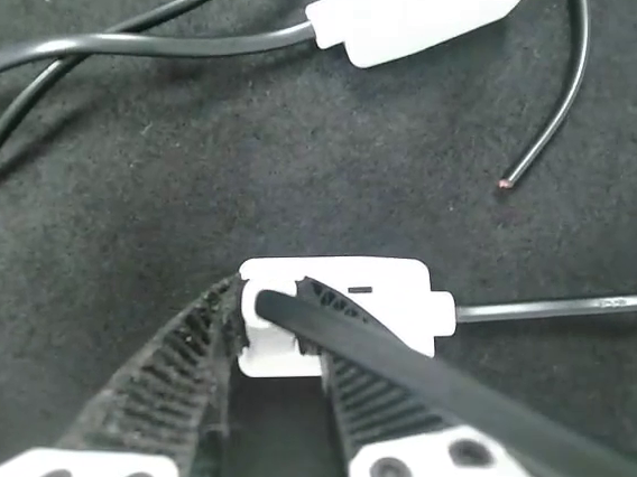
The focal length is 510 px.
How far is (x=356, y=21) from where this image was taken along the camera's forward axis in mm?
129

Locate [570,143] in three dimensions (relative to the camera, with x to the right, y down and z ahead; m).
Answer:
(0.071, -0.027, 0.146)

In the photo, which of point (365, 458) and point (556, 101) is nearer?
point (365, 458)

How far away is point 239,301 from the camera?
11.7 centimetres

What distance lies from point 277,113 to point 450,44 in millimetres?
52

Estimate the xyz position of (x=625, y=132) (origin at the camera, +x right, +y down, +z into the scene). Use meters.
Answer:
(0.087, -0.030, 0.146)

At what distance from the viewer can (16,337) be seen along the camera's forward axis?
146 millimetres

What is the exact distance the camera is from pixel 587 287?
0.148 m

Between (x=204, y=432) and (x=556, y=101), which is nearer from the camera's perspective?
(x=204, y=432)

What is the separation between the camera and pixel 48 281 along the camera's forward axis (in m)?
0.145

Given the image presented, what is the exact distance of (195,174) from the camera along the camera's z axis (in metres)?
0.144

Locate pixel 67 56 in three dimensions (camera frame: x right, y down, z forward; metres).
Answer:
(-0.063, -0.046, 0.128)

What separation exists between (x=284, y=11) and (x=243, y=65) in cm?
1.9

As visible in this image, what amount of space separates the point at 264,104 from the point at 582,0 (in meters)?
0.094

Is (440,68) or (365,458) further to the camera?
(440,68)

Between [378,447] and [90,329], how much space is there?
0.104 m

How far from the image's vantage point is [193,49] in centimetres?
13.1

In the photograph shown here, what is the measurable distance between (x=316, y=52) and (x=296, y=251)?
0.057m

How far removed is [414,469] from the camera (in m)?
0.071

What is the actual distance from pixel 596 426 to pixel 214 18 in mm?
160

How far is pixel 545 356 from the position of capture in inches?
5.87
